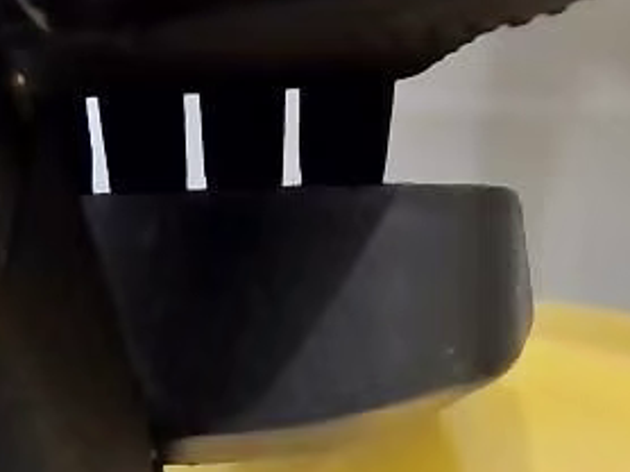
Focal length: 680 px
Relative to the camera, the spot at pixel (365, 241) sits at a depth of 0.10 metres.
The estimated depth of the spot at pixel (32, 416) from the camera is 0.07 metres.
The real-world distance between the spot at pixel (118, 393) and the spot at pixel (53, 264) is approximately 0.02 metres.
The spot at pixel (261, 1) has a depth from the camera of 0.07 metres.
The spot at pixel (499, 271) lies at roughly 0.11 metres from the camera.
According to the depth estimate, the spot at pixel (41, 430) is 0.07 metres from the camera.
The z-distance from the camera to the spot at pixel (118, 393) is 0.08 metres.
